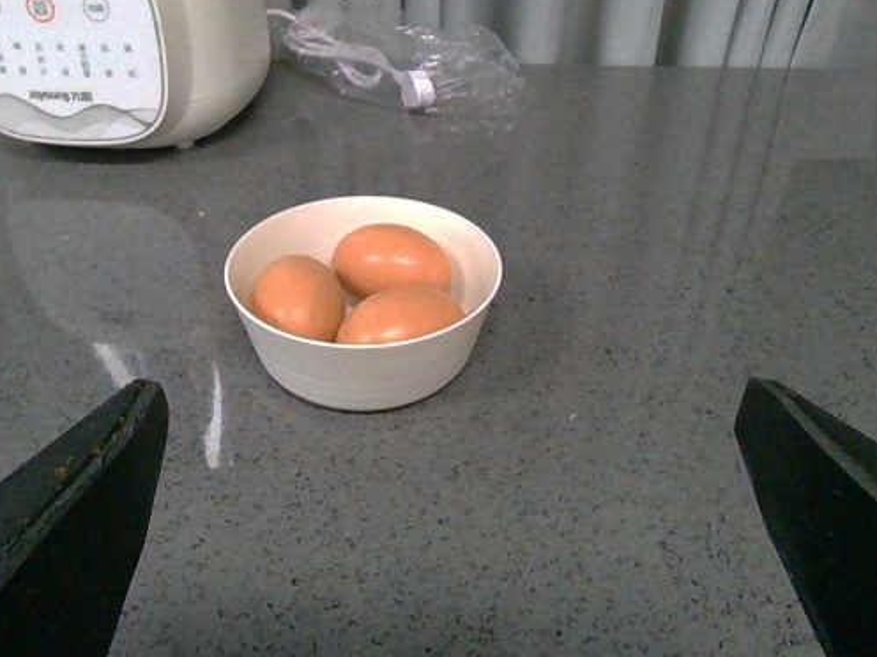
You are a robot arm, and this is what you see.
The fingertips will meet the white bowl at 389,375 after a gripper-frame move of 0.2 inches to the left, 4.4 inches down and 5.3 inches forward.
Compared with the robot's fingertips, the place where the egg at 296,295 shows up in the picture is higher.
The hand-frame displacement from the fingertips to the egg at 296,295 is 1.7 inches to the left, 3.9 inches down and 6.7 inches forward.
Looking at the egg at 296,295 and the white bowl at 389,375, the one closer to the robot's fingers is the white bowl.
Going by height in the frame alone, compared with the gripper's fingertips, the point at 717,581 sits lower.
